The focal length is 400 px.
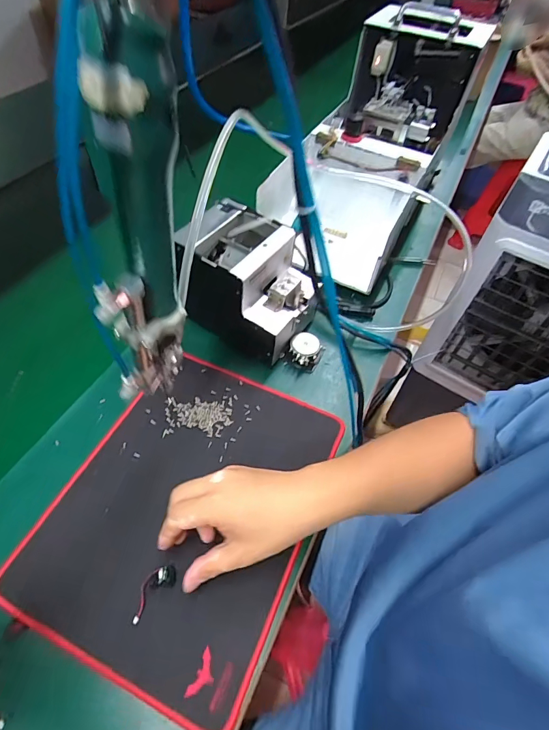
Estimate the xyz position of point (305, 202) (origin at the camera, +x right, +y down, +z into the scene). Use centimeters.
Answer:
(2.2, -11.7, 28.3)

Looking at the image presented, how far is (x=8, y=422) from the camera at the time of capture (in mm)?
530

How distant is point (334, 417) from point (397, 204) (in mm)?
416

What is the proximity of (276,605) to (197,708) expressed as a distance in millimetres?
105

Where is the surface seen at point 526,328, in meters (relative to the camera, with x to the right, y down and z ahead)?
(0.502, -0.074, 0.806)

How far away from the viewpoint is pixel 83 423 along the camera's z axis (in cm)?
50.2

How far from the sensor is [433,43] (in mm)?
660

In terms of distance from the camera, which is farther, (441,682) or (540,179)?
(540,179)

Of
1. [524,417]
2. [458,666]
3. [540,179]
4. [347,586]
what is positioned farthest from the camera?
[540,179]

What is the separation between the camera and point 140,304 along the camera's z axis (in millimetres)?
269

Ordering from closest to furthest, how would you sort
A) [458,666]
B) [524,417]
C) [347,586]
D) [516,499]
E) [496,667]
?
[496,667], [458,666], [516,499], [524,417], [347,586]

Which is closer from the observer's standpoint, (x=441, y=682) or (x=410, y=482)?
(x=441, y=682)

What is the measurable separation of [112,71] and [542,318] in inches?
33.68

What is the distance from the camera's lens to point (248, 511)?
360 millimetres

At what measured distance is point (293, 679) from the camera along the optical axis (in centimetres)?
81.0

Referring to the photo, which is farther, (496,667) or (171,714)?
(171,714)

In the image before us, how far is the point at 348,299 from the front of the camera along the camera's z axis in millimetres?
658

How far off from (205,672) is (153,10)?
47.7 cm

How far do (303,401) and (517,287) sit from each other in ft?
1.653

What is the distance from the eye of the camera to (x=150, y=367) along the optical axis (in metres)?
0.329

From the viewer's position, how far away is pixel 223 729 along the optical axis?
0.349 m

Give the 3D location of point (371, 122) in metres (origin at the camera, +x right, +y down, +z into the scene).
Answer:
(0.165, -0.414, 0.670)

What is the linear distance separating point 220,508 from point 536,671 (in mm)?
234
